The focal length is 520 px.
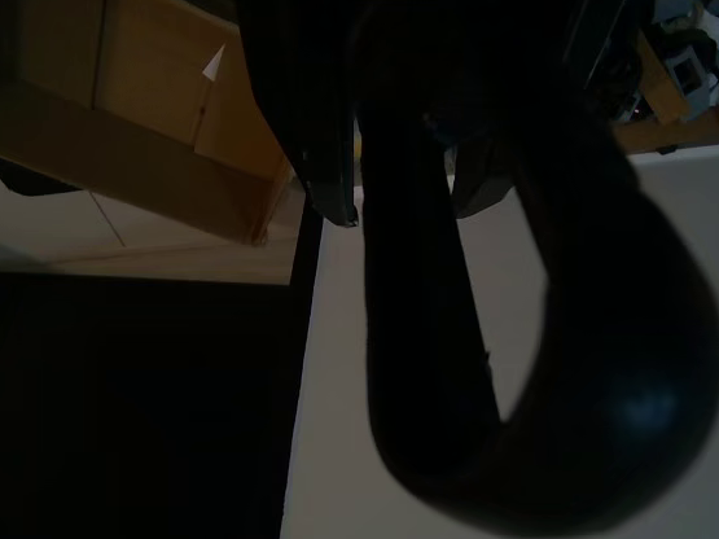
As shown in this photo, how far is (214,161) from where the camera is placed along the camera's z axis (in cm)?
54.6

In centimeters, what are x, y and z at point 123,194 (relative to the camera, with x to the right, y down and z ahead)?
(-21.8, -6.9, 47.4)

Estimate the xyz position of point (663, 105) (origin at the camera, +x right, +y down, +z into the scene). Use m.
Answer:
(0.262, -0.141, 0.437)

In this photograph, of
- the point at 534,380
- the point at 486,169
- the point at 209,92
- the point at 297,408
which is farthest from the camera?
the point at 209,92

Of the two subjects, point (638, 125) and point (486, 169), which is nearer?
point (486, 169)

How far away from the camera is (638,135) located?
1.519 feet

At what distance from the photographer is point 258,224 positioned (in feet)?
1.69

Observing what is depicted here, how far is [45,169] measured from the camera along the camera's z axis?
455mm

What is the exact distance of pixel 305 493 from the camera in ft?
1.05

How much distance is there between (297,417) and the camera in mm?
358

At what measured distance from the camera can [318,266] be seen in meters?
0.46

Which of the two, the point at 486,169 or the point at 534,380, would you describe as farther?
the point at 486,169

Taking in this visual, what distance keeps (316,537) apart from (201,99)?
1.347 ft

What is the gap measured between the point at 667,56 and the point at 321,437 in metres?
0.42

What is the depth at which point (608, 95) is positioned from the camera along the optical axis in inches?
16.83

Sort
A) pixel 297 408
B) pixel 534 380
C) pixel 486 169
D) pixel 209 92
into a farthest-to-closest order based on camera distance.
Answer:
pixel 209 92 > pixel 297 408 > pixel 486 169 > pixel 534 380

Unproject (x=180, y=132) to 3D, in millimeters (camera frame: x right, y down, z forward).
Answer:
(-185, -143, 533)

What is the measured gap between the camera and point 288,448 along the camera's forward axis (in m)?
0.34

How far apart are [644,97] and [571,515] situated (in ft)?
1.60

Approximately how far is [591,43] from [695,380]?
0.150ft

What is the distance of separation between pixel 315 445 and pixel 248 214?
0.862 feet

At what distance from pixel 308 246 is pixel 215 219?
10.1cm

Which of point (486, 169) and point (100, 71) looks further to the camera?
point (100, 71)
